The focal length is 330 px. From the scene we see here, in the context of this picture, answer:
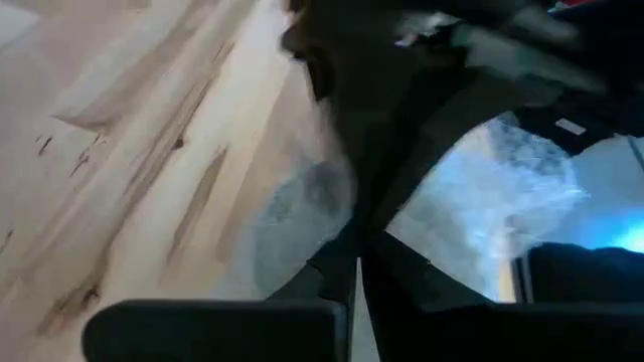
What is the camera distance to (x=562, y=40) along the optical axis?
105mm

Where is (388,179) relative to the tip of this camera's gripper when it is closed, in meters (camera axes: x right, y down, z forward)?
(0.013, -0.021, 0.006)

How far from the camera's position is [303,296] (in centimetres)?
6.1

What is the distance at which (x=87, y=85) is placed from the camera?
0.22 metres

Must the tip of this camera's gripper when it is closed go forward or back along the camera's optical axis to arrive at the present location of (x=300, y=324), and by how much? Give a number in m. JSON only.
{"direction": "back", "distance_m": 0.075}

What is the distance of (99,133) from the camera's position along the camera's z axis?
207 millimetres

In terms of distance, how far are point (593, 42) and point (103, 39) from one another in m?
0.30

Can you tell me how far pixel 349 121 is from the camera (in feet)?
0.35

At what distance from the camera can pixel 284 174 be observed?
24.2 cm

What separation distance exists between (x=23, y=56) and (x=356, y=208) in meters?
0.25

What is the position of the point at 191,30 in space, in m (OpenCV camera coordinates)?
(-0.116, -0.134, 0.282)

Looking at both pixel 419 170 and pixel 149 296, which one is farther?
pixel 149 296

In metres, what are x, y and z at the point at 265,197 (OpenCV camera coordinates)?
(-0.042, 0.009, 0.227)

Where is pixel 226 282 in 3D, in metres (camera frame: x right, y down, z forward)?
(-0.058, 0.057, 0.191)

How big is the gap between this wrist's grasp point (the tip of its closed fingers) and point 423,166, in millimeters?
36

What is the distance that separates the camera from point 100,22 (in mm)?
252

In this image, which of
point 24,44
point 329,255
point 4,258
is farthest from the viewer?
point 24,44

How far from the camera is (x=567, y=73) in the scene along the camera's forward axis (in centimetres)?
10.9

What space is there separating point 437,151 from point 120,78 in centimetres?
23.0

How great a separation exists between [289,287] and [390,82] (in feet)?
0.24

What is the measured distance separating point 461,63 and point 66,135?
0.23m

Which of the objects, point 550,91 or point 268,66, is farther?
point 268,66

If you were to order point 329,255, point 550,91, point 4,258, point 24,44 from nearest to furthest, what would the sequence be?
point 329,255
point 550,91
point 4,258
point 24,44

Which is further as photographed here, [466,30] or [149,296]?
[149,296]

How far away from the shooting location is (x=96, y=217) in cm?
18.3

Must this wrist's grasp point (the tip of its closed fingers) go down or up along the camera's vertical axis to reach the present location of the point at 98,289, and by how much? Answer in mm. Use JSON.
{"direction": "down", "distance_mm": 36}
